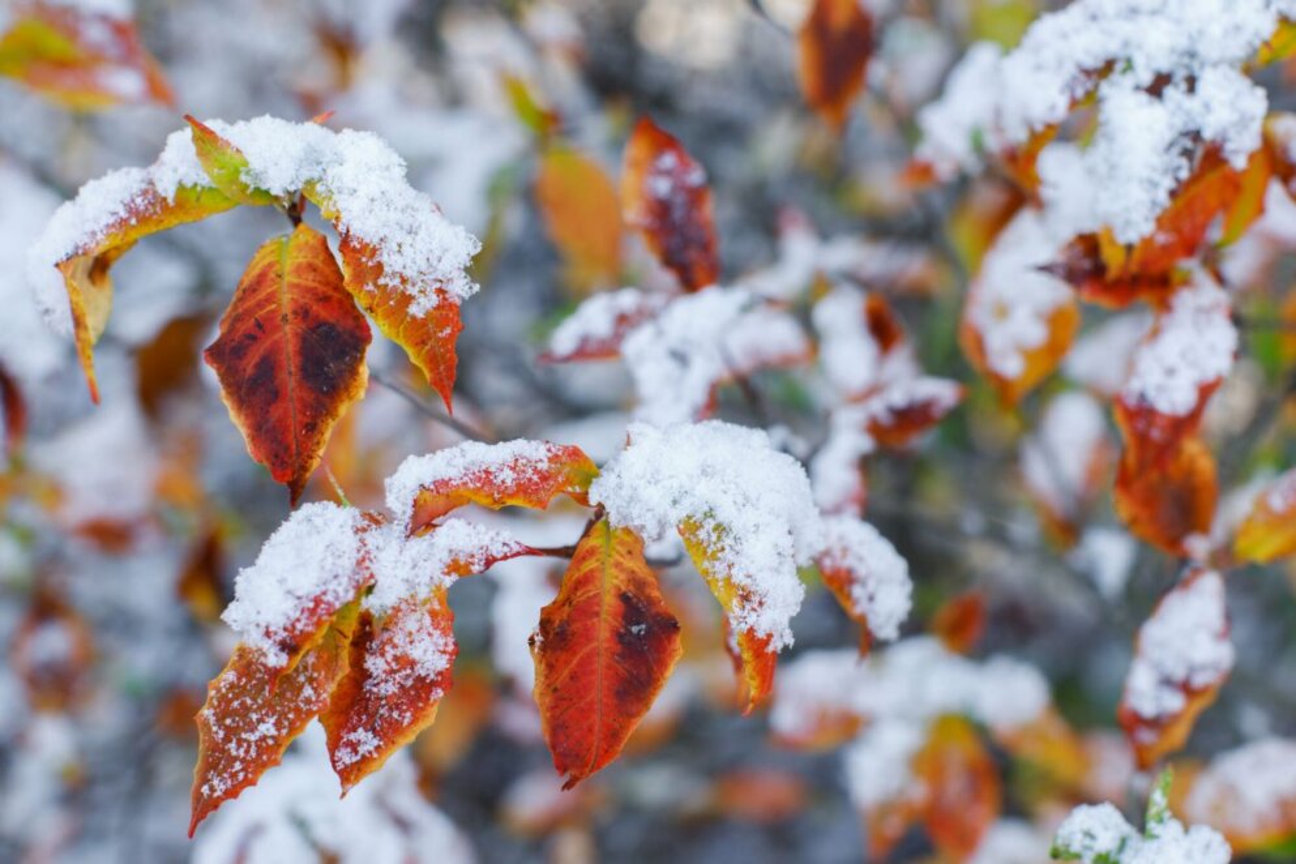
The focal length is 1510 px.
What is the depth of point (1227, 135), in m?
0.31
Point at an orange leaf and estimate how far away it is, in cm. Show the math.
Location: (290, 354)
Endpoints: (293, 503), (298, 226)
Span in the image = √((298 - 293)² + (503 - 226)²) = 277 px
Real span ≈ 5.1 cm
Depth = focal length · real span / span in the image = 1510 · 5.1 / 277 = 27.8 cm
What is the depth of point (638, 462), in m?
0.29
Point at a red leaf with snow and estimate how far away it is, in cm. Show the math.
Location: (602, 653)
Endpoints: (576, 783), (623, 530)
Span in the image = √((623 - 576)² + (783 - 530)²) = 257 px
Real span ≈ 4.7 cm
Depth = focal length · real span / span in the image = 1510 · 4.7 / 257 = 27.6 cm
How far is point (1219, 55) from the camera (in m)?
0.31
